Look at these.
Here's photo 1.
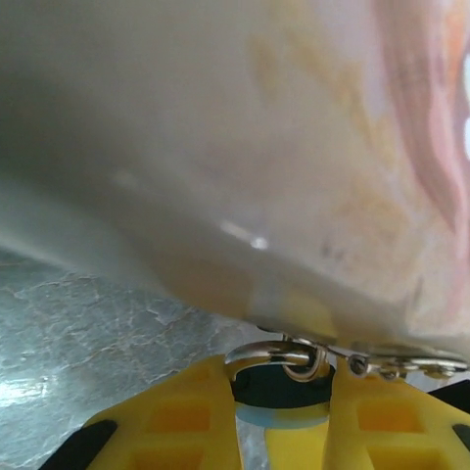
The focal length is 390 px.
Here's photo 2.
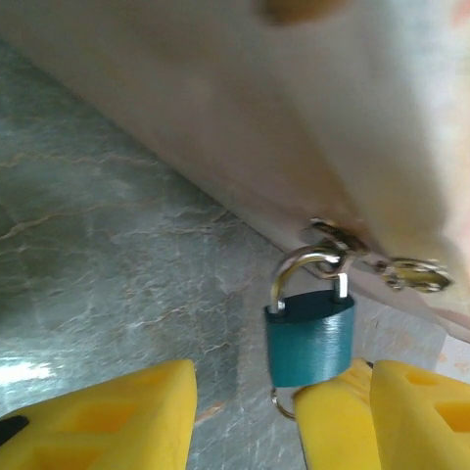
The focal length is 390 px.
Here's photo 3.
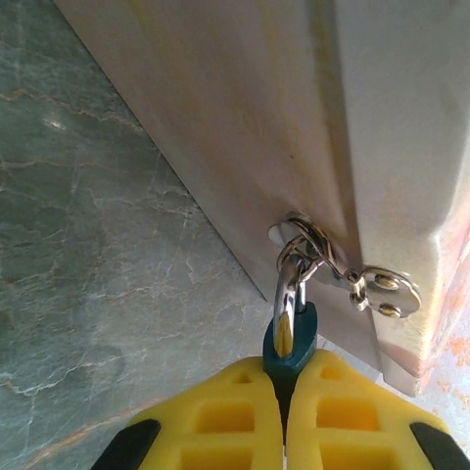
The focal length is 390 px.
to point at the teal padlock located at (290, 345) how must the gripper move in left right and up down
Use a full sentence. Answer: The alignment correction needed for the teal padlock located at (290, 345) in the gripper's frame is 0.001 m to the right and 0.015 m up.
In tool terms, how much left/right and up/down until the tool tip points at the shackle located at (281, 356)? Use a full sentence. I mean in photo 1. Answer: The gripper is lined up with the shackle located at (281, 356) once it moves 0.000 m to the left and 0.013 m up.
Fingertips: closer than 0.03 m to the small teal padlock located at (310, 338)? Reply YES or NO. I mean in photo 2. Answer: YES
